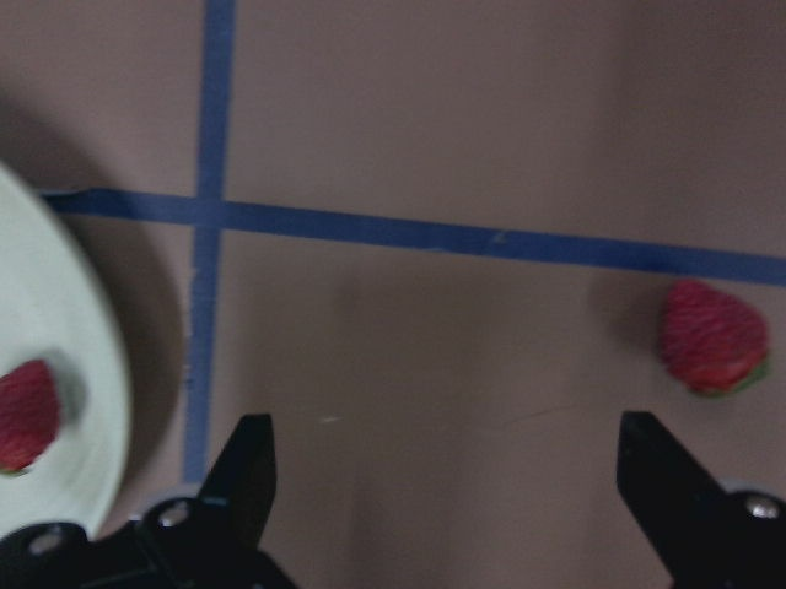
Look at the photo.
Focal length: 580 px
Cam view up-or-down from the tool axis for the plate at pixel [55, 312]	Up
TCP advance needed to reach the plate at pixel [55, 312]	4 centimeters
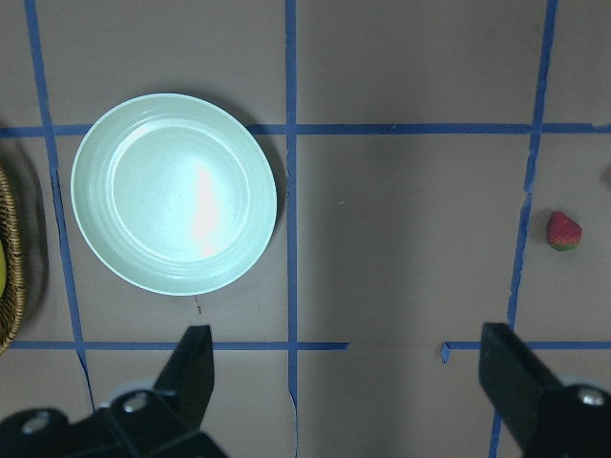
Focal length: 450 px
Cam view up-or-down from the tool axis for the plate at pixel [173, 186]	Up
TCP advance needed to reach the plate at pixel [173, 186]	29 centimeters
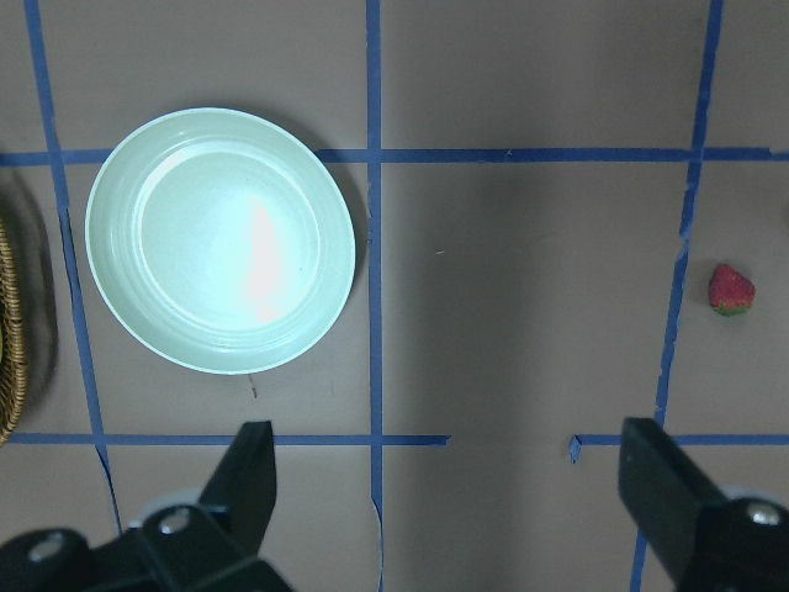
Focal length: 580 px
Cam view up-or-down from the tool axis for the mint-green plate at pixel [220, 231]	Up
TCP advance needed to reach the mint-green plate at pixel [220, 231]	29 centimeters
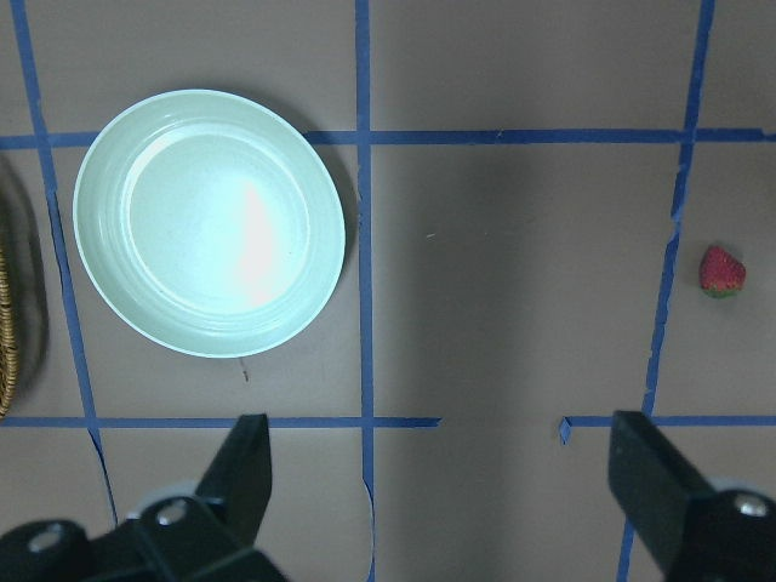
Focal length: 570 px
Cam view up-or-down from the tool axis for the mint-green plate at pixel [209, 211]	Up
TCP advance needed to reach the mint-green plate at pixel [209, 211]	28 centimeters
